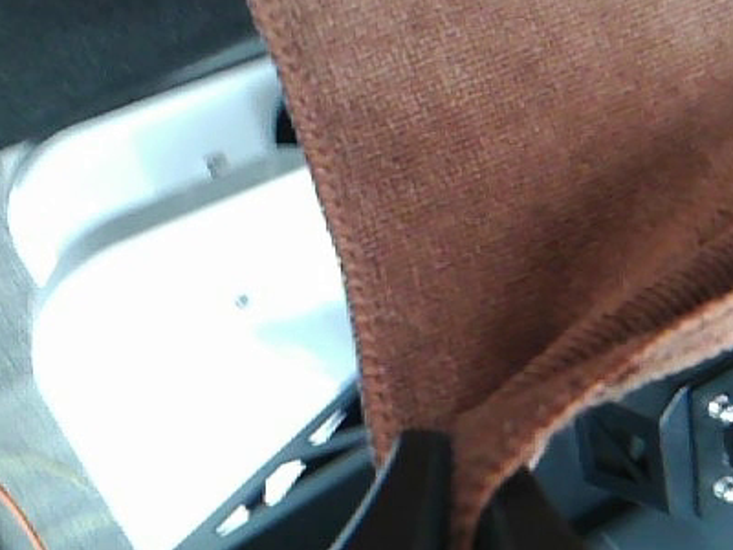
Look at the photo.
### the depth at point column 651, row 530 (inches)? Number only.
15.6

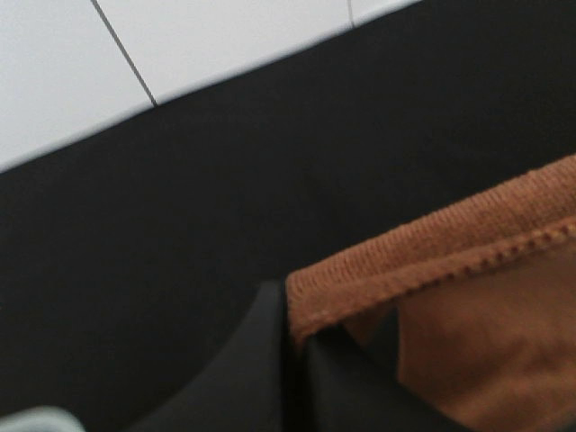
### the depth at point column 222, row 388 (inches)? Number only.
2.7

